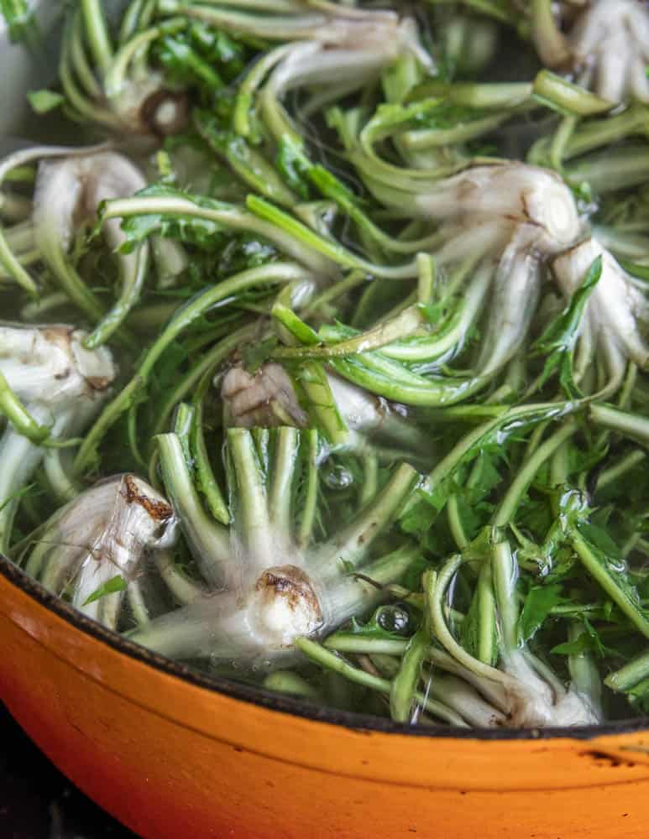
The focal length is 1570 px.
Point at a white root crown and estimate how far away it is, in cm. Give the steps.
Location: (104, 543)
Edges: (55, 591), (154, 491)
Apparent size = √((154 − 55)² + (591 − 491)²) = 141 px
Physical size ≈ 4.4 cm
Depth = focal length × physical size / apparent size = 1570 × 4.4 / 141 = 49.0 cm
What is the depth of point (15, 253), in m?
0.57
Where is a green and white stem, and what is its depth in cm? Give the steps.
Location: (279, 559)
Edges: (185, 657), (402, 466)
Apparent size = √((402 − 185)² + (657 − 466)²) = 289 px
Physical size ≈ 8.9 cm
Depth = focal length × physical size / apparent size = 1570 × 8.9 / 289 = 48.3 cm
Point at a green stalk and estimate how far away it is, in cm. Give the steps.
Location: (168, 337)
Edges: (74, 465), (280, 262)
Apparent size = √((280 − 74)² + (465 − 262)²) = 289 px
Physical size ≈ 9.9 cm
Depth = focal length × physical size / apparent size = 1570 × 9.9 / 289 = 53.8 cm
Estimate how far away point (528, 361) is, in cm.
53.1
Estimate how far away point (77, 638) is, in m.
0.42
